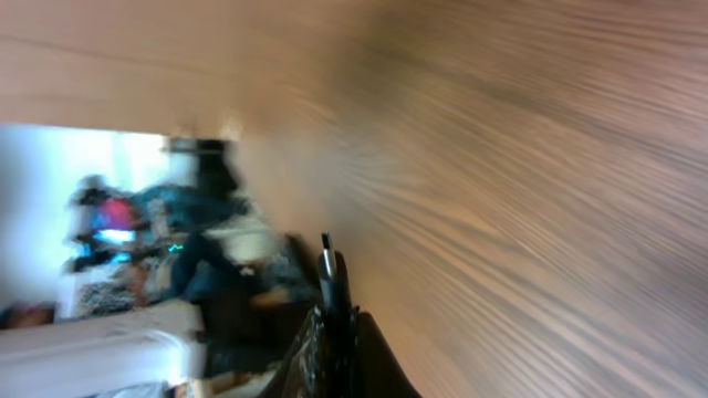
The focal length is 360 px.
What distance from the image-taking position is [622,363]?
191 millimetres

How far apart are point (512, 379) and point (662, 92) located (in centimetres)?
19.6

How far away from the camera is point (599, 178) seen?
0.20 meters

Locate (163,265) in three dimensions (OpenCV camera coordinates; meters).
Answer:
(-1.180, 0.431, 2.244)

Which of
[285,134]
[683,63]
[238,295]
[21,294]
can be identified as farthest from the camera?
[21,294]

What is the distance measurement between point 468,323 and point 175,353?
0.27 metres

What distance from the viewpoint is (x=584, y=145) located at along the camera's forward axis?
8.00 inches

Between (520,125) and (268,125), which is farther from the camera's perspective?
(268,125)

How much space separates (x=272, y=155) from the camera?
63.3cm

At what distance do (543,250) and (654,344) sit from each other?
0.07m

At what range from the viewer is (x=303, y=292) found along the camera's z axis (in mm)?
439

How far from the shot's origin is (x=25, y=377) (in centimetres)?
27.9

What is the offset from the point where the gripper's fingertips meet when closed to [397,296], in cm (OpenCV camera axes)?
(4.6, 6.2, 25.6)

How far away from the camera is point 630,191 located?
185mm

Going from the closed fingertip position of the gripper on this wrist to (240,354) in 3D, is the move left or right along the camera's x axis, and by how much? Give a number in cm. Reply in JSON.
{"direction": "left", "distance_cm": 11.0}

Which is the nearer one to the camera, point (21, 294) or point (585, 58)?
point (585, 58)

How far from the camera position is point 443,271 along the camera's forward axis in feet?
0.98

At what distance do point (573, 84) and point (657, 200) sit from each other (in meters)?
0.08

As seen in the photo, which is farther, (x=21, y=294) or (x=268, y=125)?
(x=21, y=294)

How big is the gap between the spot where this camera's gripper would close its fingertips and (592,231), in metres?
0.17

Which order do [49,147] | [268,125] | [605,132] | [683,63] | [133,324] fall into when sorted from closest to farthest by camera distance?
[683,63] < [605,132] < [133,324] < [268,125] < [49,147]

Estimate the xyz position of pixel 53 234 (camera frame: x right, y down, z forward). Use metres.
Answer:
(-2.857, 0.361, 3.413)

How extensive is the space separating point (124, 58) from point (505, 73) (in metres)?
0.73

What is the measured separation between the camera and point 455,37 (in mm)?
279

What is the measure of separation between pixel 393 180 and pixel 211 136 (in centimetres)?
63.4

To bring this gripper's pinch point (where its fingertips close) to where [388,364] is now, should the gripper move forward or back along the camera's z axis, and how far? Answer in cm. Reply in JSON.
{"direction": "back", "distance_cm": 3.1}

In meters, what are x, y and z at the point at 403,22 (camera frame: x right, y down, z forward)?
(0.048, -0.161, 0.329)
